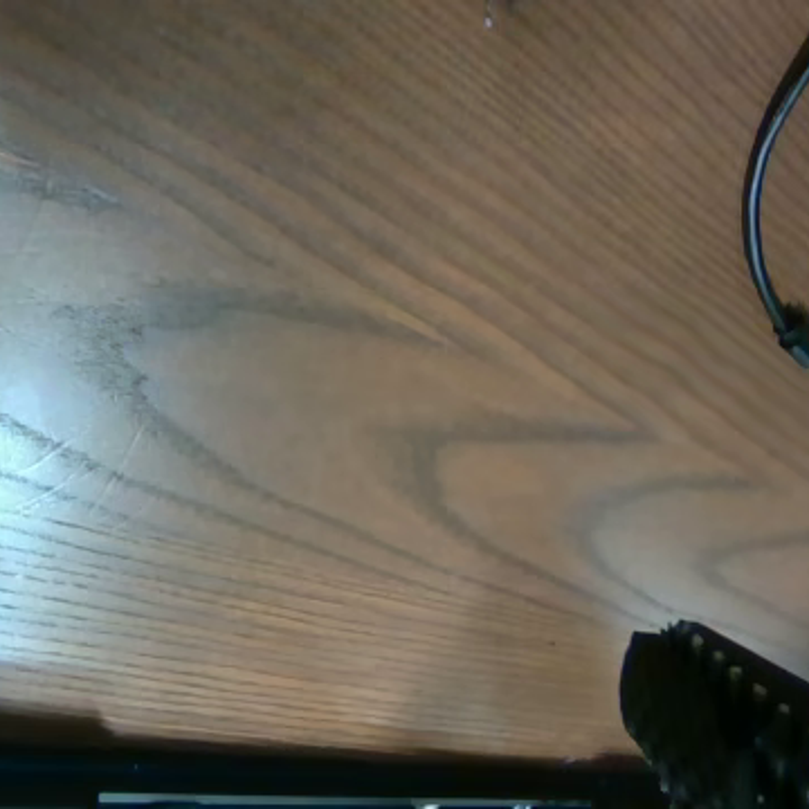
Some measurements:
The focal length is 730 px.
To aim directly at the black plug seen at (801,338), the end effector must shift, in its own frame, down.
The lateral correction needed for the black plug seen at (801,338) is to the right.
